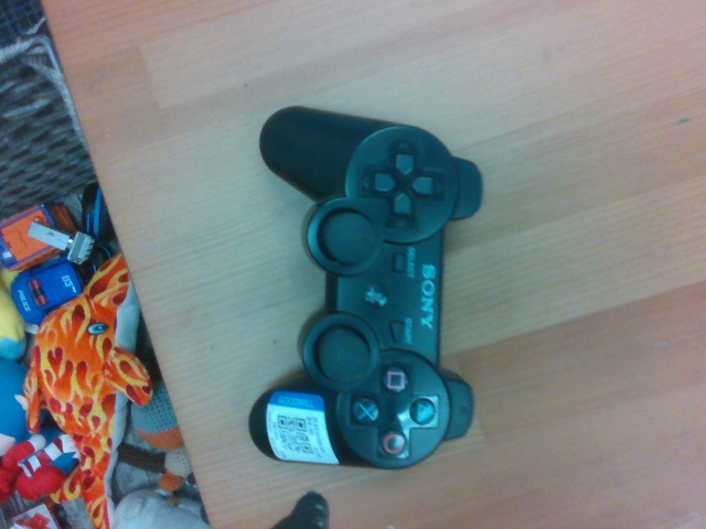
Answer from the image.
What depth does the camera see the gamepad at (370, 299) at?
A: 0.236 m
B: 0.159 m

A

What is the depth value of pixel (246, 349)?
A: 0.642 m
B: 0.419 m
C: 0.273 m

C

what is distance of pixel (530, 183) to the camera
A: 0.445 m
B: 0.267 m

B

Not the pixel distance, the real one: how far is pixel (94, 138) from pixel (246, 349)?
A: 0.104 m
B: 0.067 m
C: 0.161 m
D: 0.249 m

A

What's the range from the camera to pixel (224, 72)?
A: 0.106 m
B: 0.067 m
C: 0.265 m
D: 0.167 m

C

What's the z-distance of pixel (261, 292) from the camera?
A: 0.091 m
B: 0.157 m
C: 0.053 m
D: 0.271 m

D

distance from the gamepad at (370, 299) to pixel (261, 292)?
A: 0.055 m
B: 0.101 m
C: 0.340 m
D: 0.186 m

A

please estimate depth for pixel (394, 85)
A: 0.493 m
B: 0.142 m
C: 0.917 m
D: 0.265 m

D

